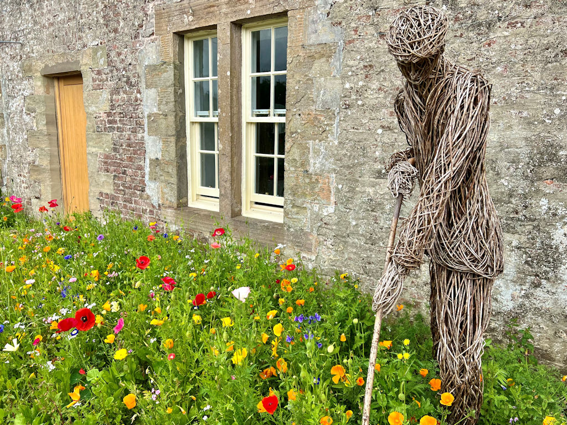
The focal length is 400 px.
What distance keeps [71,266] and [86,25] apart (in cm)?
354

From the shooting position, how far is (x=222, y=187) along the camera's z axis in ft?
14.5

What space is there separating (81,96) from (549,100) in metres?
6.10

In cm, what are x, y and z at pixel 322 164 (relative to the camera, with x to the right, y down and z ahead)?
(35, -43, 364)

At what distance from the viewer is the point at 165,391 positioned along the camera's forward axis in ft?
6.91

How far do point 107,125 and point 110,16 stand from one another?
4.54 feet

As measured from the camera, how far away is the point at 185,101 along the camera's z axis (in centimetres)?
484

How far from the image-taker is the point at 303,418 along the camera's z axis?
176 centimetres

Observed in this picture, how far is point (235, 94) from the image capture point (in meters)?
4.25

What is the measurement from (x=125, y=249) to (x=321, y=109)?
2398 millimetres

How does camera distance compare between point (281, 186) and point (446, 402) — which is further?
point (281, 186)

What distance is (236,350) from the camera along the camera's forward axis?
2148 mm

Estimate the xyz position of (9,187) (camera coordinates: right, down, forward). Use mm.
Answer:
(-5253, -472, 7695)

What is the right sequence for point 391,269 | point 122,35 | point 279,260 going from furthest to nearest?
point 122,35 > point 279,260 > point 391,269

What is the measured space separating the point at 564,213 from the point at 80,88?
6.40m

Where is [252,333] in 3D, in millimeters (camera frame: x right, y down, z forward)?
(-182, 705, 2344)

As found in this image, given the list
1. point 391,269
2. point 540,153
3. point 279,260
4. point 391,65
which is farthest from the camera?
point 279,260

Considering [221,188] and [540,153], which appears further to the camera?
[221,188]

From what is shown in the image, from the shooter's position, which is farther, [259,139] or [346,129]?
[259,139]

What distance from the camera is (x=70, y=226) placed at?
5.25 metres

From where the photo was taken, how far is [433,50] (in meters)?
1.57

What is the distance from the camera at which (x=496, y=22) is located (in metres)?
2.76

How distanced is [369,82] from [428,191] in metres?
1.86
